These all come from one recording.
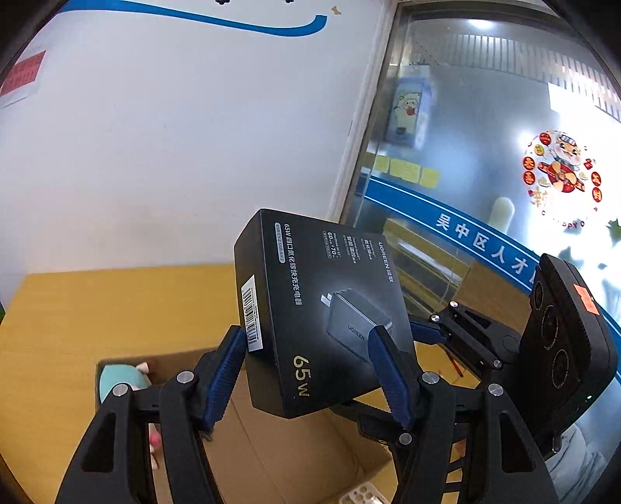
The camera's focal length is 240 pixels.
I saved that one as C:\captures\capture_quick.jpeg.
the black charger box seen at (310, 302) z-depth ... 11.5 cm.
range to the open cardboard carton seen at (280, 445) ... 35.0 cm.
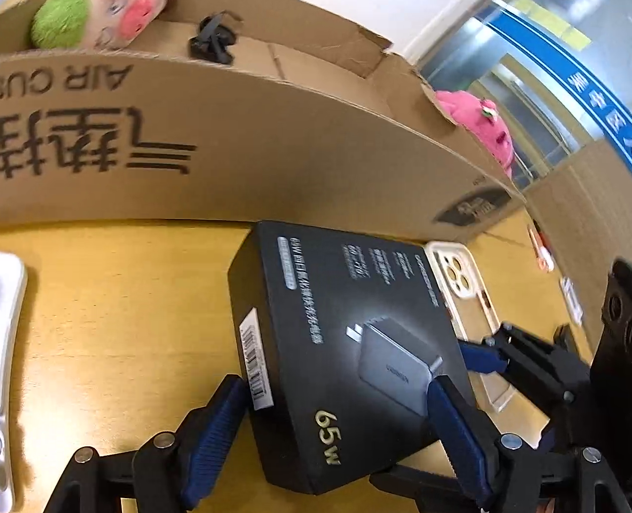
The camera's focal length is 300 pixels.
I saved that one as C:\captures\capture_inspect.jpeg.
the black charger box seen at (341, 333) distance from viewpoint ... 10.8 cm.
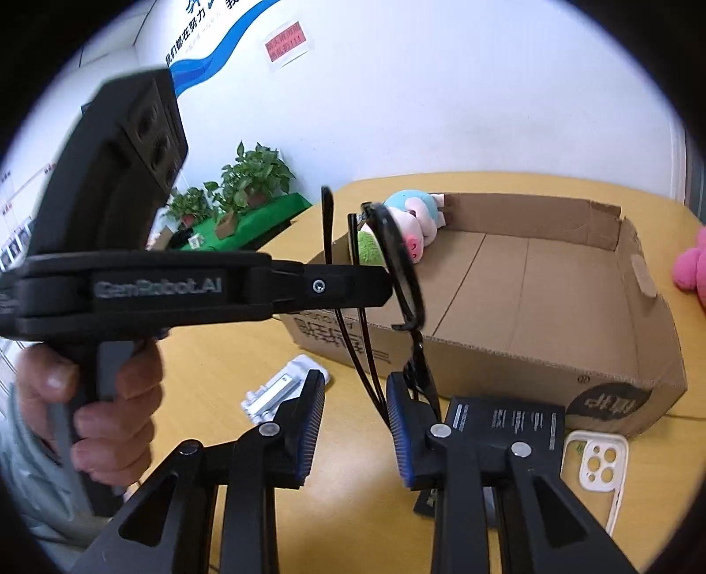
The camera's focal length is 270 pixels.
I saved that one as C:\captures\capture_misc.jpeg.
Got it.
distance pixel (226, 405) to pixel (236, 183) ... 117.1 cm.
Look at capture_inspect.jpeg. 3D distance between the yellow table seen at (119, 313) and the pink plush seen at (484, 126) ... 56.3 cm.
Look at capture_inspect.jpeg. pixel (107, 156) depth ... 9.5 cm.
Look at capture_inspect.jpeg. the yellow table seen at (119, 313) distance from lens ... 11.0 cm.
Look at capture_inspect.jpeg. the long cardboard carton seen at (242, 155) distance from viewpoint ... 12.2 cm.
